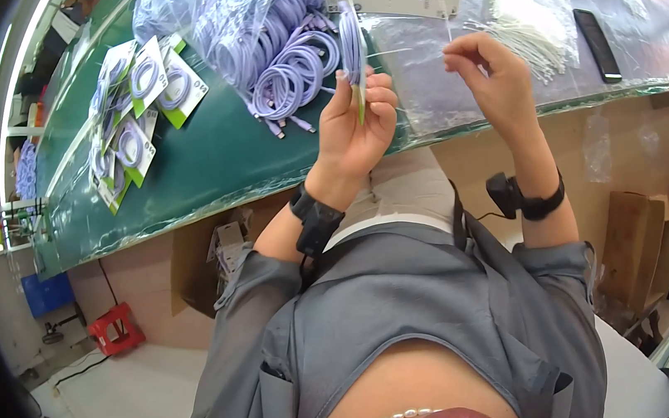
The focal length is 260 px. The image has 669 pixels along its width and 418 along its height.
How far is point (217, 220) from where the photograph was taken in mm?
997

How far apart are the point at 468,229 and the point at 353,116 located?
1.132 feet

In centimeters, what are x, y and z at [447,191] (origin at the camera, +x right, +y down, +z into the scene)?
(22.6, -3.3, 47.6)

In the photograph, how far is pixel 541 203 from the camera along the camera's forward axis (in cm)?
22.3

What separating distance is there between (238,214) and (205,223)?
15.8 centimetres

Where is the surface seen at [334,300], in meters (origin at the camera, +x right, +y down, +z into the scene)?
(-0.001, 0.086, 0.229)

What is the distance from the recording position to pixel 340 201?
0.31m

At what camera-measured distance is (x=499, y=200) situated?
0.930 feet

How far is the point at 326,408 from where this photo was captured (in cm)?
14.6

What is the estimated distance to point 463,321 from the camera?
0.19 meters

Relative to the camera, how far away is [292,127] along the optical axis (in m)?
0.37

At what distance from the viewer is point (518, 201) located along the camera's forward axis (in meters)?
0.25

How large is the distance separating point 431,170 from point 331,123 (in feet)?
0.95

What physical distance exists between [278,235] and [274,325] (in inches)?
5.11

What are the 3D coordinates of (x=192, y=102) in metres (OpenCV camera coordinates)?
(-0.271, -0.193, 0.394)

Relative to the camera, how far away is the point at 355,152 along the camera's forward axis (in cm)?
27.2
